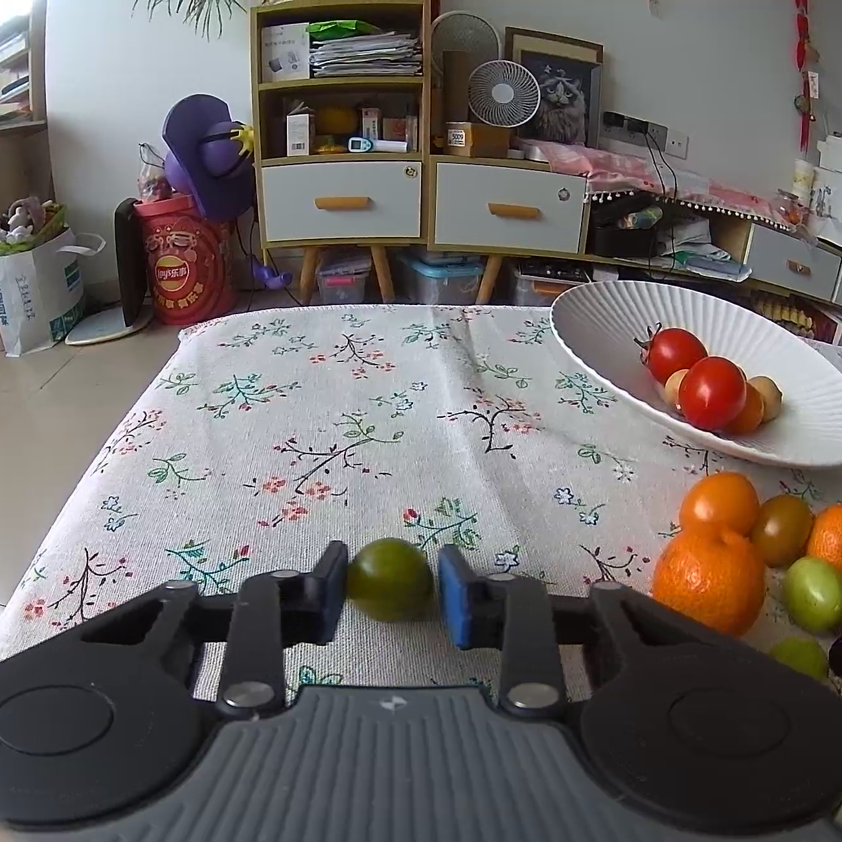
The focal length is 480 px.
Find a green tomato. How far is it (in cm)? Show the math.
Pixel: (390, 577)
Edge pixels: (389, 537), (389, 621)
Size in pixels = 621 - 537 = 84 px
Physical size ≈ 2.6 cm
Distance = focal length · physical size / size in pixels = 480 · 2.6 / 84 = 14.9 cm
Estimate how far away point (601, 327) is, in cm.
27.5
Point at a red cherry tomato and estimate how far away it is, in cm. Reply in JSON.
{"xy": [714, 384], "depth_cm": 18.8}
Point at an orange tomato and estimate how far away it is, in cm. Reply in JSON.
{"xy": [725, 498], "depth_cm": 15.9}
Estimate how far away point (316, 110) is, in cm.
97.4
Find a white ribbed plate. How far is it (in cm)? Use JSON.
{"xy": [592, 331], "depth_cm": 26.6}
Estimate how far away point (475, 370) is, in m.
0.280
